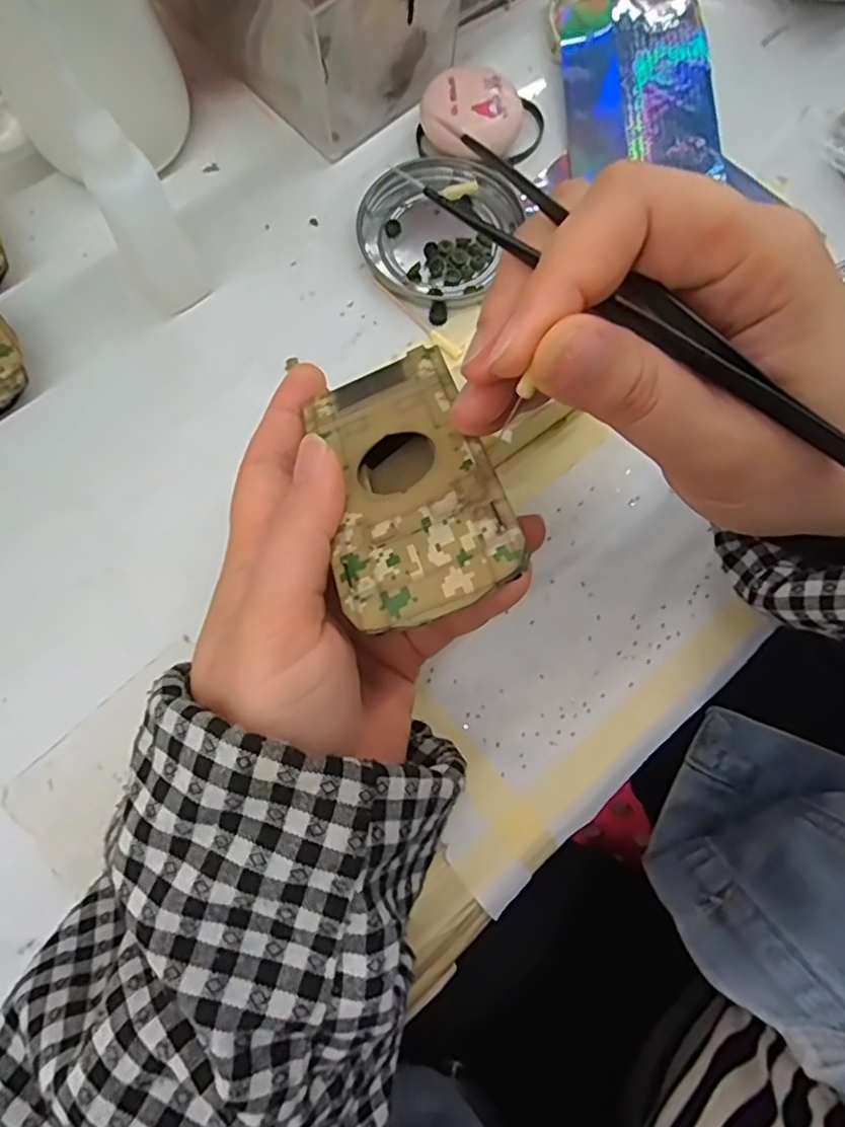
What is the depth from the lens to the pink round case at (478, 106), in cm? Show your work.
Opposite edges: (419, 112), (524, 112)
Actual size across the line of sight ≈ 5.1 cm
Size in the image = 524 − 419 = 105 px
Focal length ≈ 640 px
Depth = focal length × actual size / size in the image = 640 × 5.1 / 105 = 31.1 cm
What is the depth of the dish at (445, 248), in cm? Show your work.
Opposite edges: (474, 160), (402, 301)
Actual size across the line of sight ≈ 7.6 cm
Size in the image = √((474 − 402)² + (301 − 160)²) = 158 px
Depth = focal length × actual size / size in the image = 640 × 7.6 / 158 = 30.8 cm
